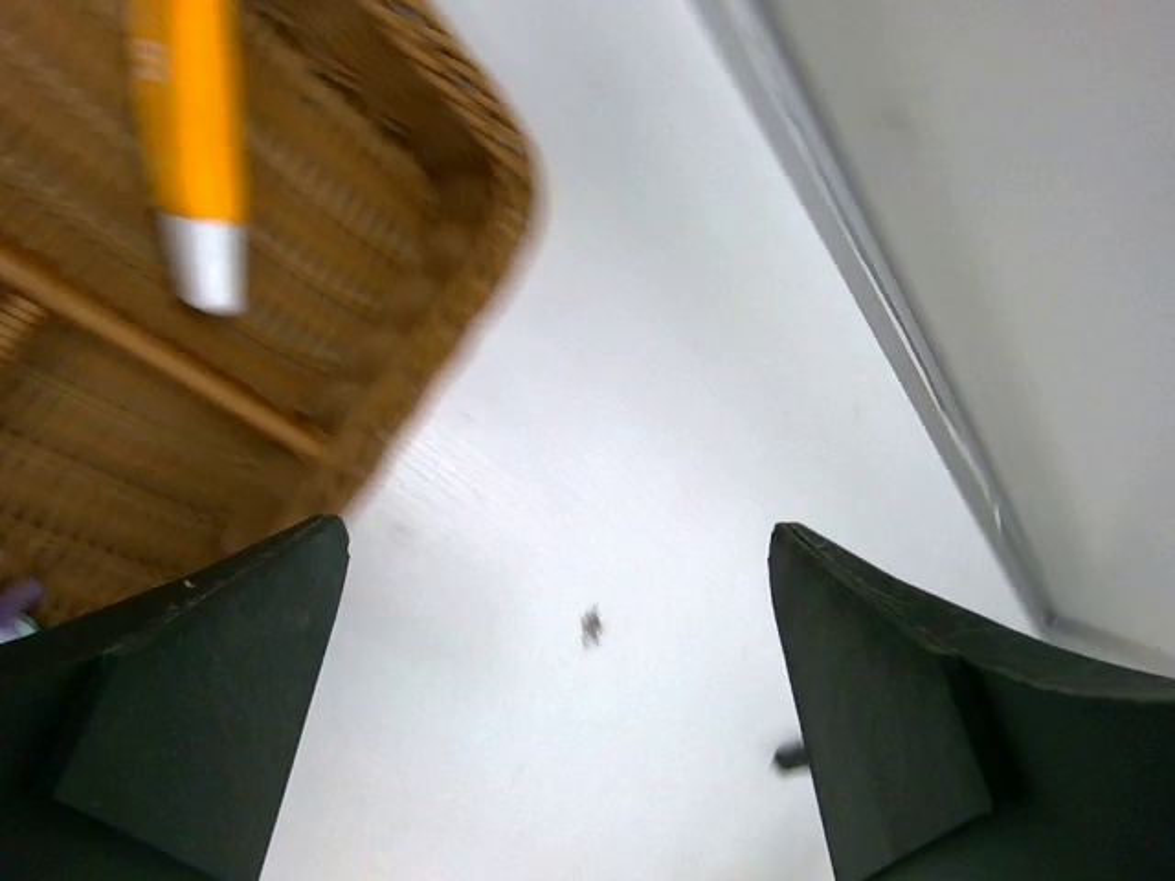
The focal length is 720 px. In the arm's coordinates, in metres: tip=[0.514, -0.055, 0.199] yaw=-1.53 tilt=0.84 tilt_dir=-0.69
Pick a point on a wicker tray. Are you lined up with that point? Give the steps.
Wicker tray: pixel (459, 239)
Spot straight below the gripper: (372, 430)
Gap right in the image: about 0.043 m
Gap up in the image: about 0.058 m
Image right, in the arm's axes = (cos(yaw), sin(yaw)) = (cos(-1.53), sin(-1.53)) = (0.041, -0.999)
Image up, in the arm's axes = (-sin(yaw), cos(yaw)) = (0.999, 0.041)
Move = gap right * image right + gap up * image up = 0.043 * (0.041, -0.999) + 0.058 * (0.999, 0.041) = (0.060, -0.041) m
New position = tip + move = (0.514, -0.055) + (0.060, -0.041) = (0.574, -0.096) m
Distance to move = sqrt(0.060^2 + (-0.041)^2) = 0.073 m
Lined up (within 0.02 m)? 0.073 >= 0.02, so no
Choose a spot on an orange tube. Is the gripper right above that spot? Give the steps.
Orange tube: pixel (184, 129)
Spot straight below the gripper: (372, 430)
Gap right in the image: about -0.037 m
Gap up in the image: about 0.090 m
Image right, in the arm's axes = (cos(yaw), sin(yaw)) = (cos(-1.53), sin(-1.53)) = (0.041, -0.999)
Image up, in the arm's axes = (-sin(yaw), cos(yaw)) = (0.999, 0.041)
Move = gap right * image right + gap up * image up = -0.037 * (0.041, -0.999) + 0.090 * (0.999, 0.041) = (0.088, 0.041) m
New position = tip + move = (0.514, -0.055) + (0.088, 0.041) = (0.602, -0.014) m
Distance to move = sqrt(0.088^2 + 0.041^2) = 0.097 m
Lined up (within 0.02 m)? 0.097 >= 0.02, so no
